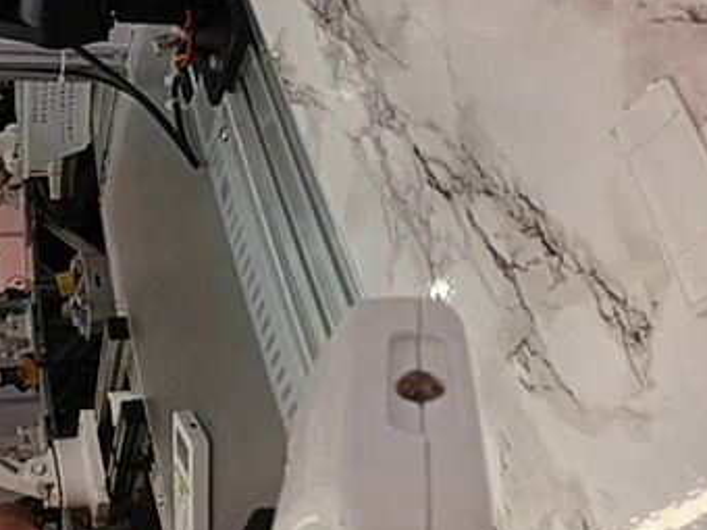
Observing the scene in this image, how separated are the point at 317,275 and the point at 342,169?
2.32 inches

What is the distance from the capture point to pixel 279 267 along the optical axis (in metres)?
0.387

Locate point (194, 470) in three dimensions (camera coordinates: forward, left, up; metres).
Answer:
(0.547, 0.125, -0.165)

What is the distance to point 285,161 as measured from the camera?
0.384m

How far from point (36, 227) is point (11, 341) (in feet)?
2.467

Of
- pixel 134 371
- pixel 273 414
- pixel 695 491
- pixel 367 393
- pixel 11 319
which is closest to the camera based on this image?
pixel 367 393

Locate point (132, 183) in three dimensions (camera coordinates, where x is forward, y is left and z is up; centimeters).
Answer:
(75.6, 24.3, 8.5)

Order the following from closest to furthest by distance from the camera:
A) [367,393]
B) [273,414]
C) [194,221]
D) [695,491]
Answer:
[367,393] < [695,491] < [273,414] < [194,221]

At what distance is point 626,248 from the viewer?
0.606ft

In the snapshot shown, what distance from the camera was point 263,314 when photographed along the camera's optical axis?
42.1 centimetres

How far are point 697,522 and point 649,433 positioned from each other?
2.8 cm

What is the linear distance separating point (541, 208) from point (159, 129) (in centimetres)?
50.0

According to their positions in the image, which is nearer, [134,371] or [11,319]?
[134,371]

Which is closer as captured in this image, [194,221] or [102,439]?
[194,221]

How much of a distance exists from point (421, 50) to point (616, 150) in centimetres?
10.4

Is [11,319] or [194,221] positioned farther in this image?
[11,319]

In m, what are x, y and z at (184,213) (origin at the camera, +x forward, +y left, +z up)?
(0.566, 0.137, 0.041)

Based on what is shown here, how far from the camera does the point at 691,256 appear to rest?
16.6 cm

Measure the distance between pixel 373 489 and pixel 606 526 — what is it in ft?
0.519

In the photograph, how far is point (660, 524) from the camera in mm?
177

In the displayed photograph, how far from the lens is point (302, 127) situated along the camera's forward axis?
36.0 centimetres

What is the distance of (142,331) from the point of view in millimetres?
752

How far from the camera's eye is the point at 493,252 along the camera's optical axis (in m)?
0.235
